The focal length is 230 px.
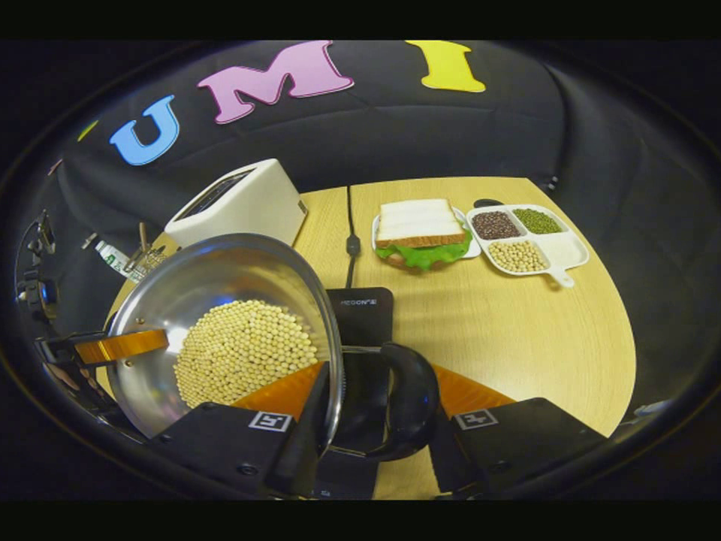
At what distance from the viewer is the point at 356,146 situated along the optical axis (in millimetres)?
427

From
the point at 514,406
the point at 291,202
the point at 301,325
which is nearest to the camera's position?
the point at 514,406

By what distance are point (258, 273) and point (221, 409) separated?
0.507ft

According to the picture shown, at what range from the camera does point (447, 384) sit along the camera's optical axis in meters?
0.097

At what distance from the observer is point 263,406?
75 millimetres

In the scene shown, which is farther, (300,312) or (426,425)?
(300,312)

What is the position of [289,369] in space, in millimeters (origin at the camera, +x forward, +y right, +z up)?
(157, -57, -87)

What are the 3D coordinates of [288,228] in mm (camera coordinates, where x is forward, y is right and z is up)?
(332, -111, 75)

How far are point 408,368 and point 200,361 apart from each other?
0.676 ft

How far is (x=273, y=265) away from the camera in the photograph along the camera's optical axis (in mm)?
184

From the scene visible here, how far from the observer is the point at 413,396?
3.36 inches

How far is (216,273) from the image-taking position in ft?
0.661

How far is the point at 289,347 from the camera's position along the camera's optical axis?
17.2 centimetres

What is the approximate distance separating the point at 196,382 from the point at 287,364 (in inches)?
4.63

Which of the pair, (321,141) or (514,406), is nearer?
(514,406)

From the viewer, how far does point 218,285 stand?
0.209 metres

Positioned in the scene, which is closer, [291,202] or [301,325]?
[301,325]

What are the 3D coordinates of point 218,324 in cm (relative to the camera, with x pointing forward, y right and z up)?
(19.7, -15.1, -6.0)

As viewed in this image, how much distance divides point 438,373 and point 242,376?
0.519ft

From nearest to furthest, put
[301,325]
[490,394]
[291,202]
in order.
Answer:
[490,394]
[301,325]
[291,202]

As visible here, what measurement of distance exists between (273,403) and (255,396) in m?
0.012

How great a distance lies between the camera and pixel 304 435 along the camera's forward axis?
0.191 ft
